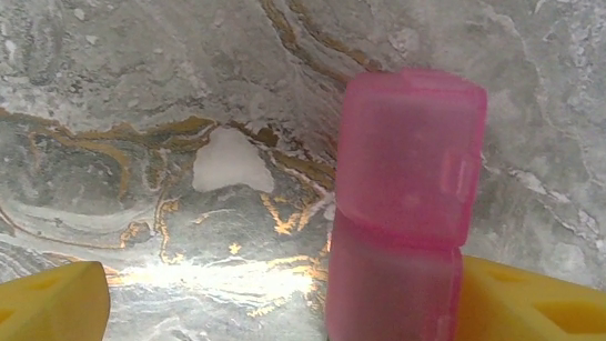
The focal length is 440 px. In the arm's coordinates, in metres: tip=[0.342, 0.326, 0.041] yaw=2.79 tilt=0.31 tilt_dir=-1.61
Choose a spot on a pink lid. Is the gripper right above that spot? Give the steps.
Pink lid: at (413, 123)
Going straight down, the gripper lands at: (280, 234)
Error right in the picture: about 0.026 m
Error up in the picture: about 0.035 m
Picture right, in the arm's axes = (cos(yaw), sin(yaw)) = (cos(2.79), sin(2.79)) = (-0.939, 0.344)
Picture up, in the arm's axes = (-sin(yaw), cos(yaw)) = (-0.344, -0.939)
Move = error right * picture right + error up * picture up = 0.026 * (-0.939, 0.344) + 0.035 * (-0.344, -0.939) = (-0.036, -0.024) m
Goal = tip + move = (0.342, 0.326) + (-0.036, -0.024) = (0.306, 0.302) m
Length of the move = sqrt((-0.036)^2 + (-0.024)^2) = 0.043 m
Lined up (within 0.02 m)? 0.043 >= 0.02, so no
